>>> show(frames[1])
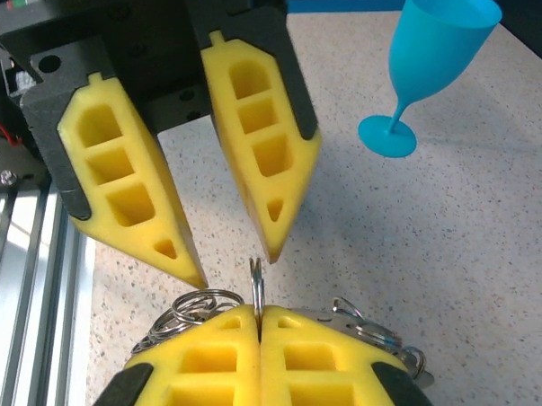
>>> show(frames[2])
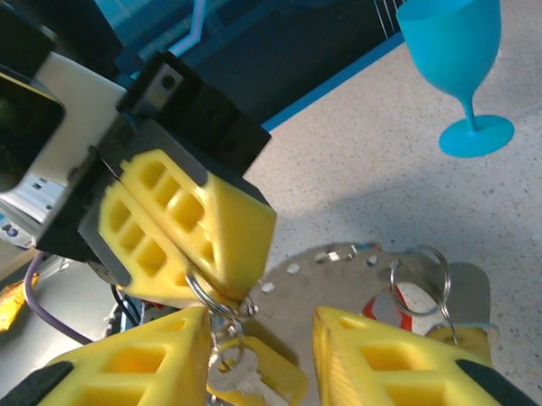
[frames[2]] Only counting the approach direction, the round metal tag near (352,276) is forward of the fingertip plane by 0.8 in.
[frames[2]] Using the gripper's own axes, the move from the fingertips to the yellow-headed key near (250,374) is 0.1 in left, 0.9 in down and 0.1 in forward.
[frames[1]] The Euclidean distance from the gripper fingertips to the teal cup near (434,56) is 12.4 in.
